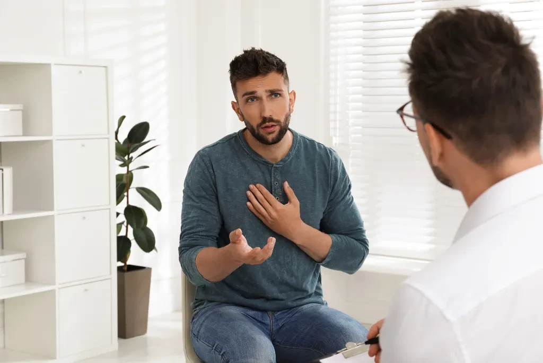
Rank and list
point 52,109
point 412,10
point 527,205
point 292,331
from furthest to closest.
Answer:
point 412,10, point 52,109, point 292,331, point 527,205

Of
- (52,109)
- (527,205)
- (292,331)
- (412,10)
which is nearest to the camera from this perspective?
(527,205)

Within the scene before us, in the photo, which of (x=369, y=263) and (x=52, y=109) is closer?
(x=52, y=109)

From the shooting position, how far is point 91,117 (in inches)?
138

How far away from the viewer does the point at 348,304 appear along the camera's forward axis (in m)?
4.29

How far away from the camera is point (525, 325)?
2.64ft

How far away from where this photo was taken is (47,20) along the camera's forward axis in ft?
12.2

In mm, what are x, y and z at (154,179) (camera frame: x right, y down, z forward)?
(-760, -12, 4359)

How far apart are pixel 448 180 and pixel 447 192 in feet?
9.78

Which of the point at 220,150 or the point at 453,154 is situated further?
the point at 220,150

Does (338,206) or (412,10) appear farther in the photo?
(412,10)

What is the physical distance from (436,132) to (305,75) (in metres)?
3.38

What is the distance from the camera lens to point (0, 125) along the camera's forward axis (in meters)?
3.19

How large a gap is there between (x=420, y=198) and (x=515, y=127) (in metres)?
3.18

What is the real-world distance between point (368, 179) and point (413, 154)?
343mm

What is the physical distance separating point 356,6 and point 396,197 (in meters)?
1.22

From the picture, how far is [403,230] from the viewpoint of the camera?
13.5 feet

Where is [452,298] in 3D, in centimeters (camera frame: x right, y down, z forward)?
(21, 14, 79)

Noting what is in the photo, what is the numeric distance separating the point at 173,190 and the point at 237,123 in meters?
0.63

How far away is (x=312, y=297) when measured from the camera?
213 cm

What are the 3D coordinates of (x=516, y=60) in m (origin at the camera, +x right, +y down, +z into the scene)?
(0.32, -0.16, 0.89)

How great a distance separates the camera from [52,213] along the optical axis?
3.32 m

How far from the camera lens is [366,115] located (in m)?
4.20
